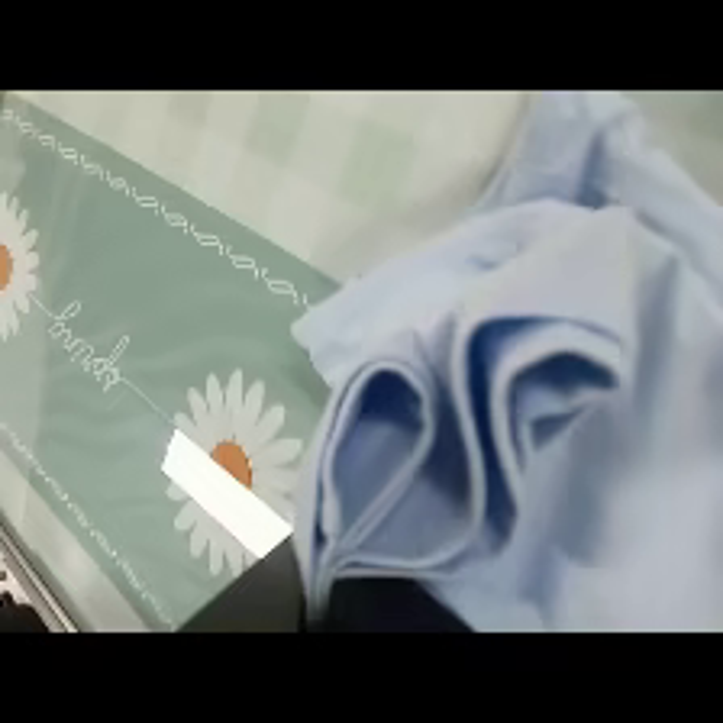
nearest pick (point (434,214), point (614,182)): Point (614,182).
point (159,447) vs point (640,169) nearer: Point (640,169).
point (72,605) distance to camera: 23.2 in.
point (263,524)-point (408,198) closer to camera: Point (408,198).
